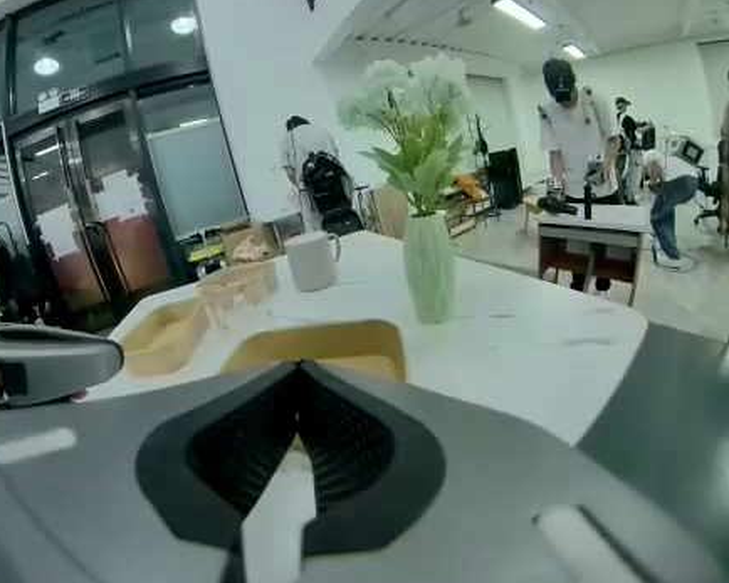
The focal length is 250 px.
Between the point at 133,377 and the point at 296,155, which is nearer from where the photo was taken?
the point at 133,377

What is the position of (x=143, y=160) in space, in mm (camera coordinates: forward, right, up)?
(1781, -2301, 1323)

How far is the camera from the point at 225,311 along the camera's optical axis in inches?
12.36

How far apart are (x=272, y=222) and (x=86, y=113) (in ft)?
8.38

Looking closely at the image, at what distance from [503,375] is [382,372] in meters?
0.11

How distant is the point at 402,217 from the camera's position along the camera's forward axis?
3284mm

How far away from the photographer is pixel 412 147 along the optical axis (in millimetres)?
234

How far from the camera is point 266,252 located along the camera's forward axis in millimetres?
1935

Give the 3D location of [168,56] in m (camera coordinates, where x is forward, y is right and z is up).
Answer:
(1.500, -2.080, 2.598)

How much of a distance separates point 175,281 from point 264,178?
5.169 feet

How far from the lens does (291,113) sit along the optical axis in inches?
88.91

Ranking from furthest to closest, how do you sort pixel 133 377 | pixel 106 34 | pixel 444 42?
pixel 444 42, pixel 106 34, pixel 133 377

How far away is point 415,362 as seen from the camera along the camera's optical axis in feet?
0.89

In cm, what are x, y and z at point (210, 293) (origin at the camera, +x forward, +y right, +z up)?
(30.6, -20.6, -0.9)

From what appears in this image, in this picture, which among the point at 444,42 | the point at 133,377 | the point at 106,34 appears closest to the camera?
the point at 133,377

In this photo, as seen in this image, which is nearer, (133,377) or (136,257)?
(133,377)

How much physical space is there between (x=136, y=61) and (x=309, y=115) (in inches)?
86.84

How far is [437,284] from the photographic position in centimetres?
28.8

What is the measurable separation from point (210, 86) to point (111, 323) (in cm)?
309.9

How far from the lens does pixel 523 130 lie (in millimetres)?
4593

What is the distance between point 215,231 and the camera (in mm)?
2453

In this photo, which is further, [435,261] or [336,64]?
[336,64]

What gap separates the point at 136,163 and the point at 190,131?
0.71m
